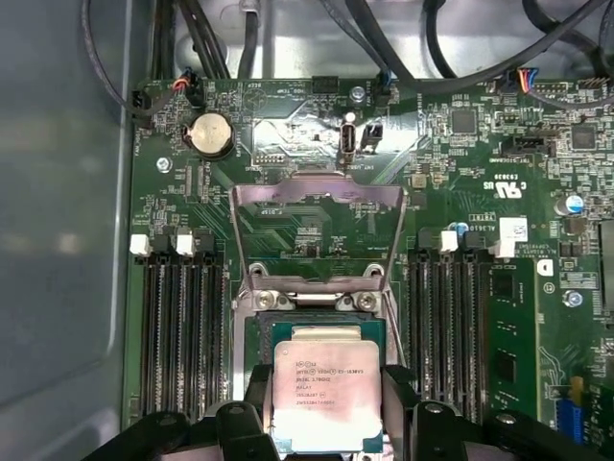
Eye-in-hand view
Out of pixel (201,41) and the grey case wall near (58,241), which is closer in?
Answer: grey case wall near (58,241)
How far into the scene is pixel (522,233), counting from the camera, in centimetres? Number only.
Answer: 18.0
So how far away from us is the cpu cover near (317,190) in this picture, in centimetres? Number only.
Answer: 18.3
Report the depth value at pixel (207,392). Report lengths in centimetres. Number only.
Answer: 17.5
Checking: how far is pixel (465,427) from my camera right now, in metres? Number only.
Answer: 0.108
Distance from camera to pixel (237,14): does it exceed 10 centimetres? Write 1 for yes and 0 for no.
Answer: 1
